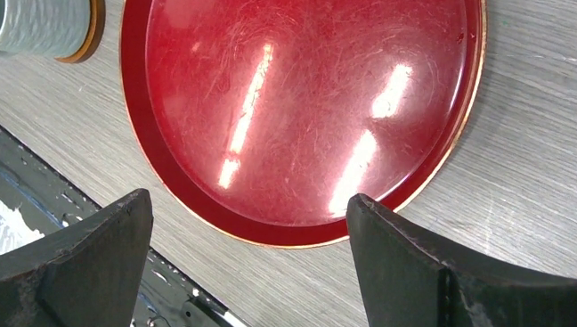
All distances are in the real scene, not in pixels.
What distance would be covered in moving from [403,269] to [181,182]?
0.955 feet

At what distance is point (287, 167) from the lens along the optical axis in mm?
321

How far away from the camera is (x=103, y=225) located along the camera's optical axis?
4.00 inches

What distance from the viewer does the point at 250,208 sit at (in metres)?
0.344

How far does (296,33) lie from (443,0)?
0.104 meters

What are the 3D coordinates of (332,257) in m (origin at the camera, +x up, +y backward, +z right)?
(-0.076, -0.320, 0.035)

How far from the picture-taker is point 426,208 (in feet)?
0.925

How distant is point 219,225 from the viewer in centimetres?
33.3

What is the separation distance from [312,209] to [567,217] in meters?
0.165

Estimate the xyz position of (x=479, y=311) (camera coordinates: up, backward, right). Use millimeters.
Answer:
(-25, -67, 32)

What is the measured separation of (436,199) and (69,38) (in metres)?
0.371

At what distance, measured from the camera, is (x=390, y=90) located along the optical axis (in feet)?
0.910

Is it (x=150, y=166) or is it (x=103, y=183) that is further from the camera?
(x=103, y=183)

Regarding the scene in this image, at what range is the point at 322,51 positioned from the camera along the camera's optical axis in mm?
293

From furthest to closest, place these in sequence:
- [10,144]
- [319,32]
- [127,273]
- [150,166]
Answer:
1. [10,144]
2. [150,166]
3. [319,32]
4. [127,273]

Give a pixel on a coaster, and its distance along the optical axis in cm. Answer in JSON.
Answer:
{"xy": [97, 10], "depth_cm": 37.7}

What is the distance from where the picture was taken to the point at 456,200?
0.273 metres

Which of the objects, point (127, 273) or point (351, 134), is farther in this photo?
point (351, 134)
